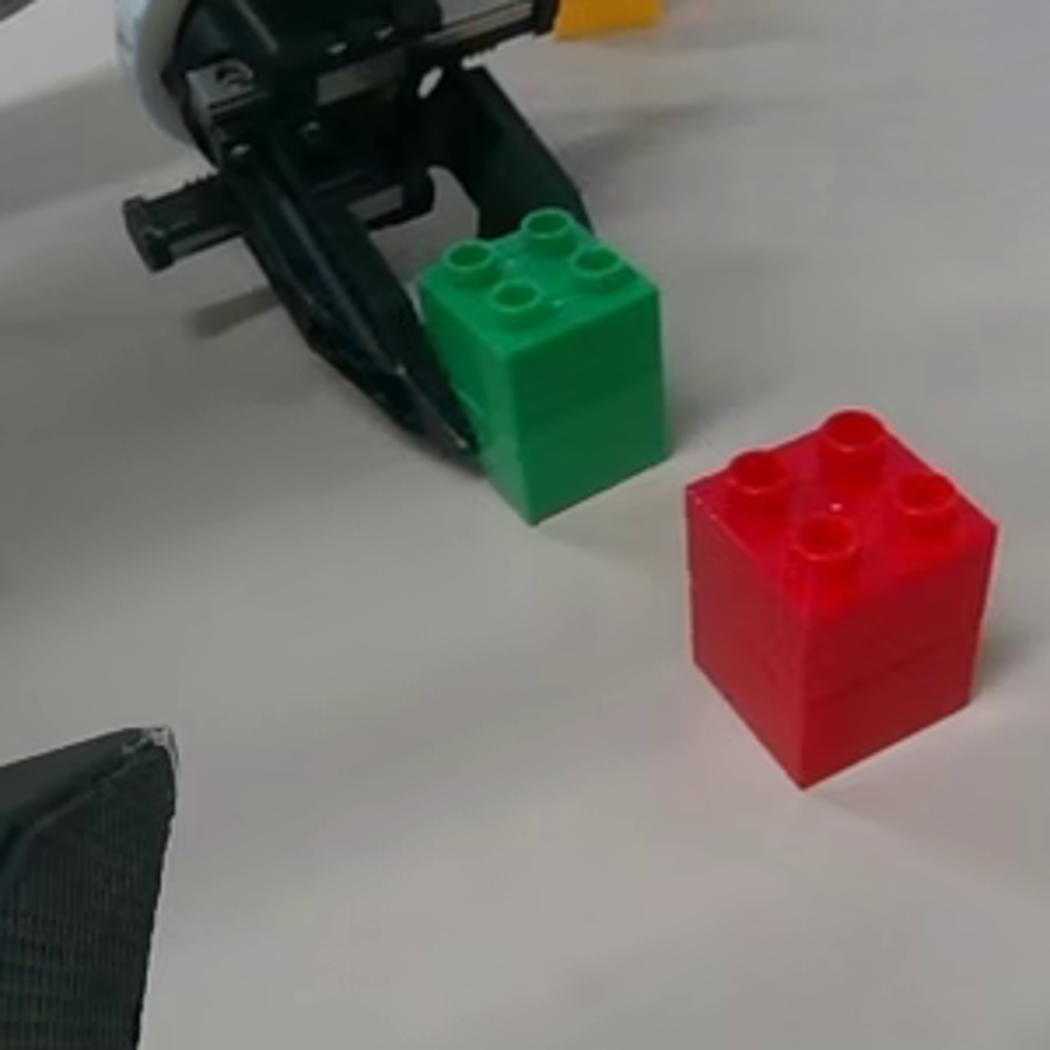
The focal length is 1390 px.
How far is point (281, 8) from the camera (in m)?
0.262
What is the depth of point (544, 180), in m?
0.280
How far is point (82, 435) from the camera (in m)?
0.279
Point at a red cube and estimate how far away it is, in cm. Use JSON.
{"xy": [838, 589], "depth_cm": 17.9}
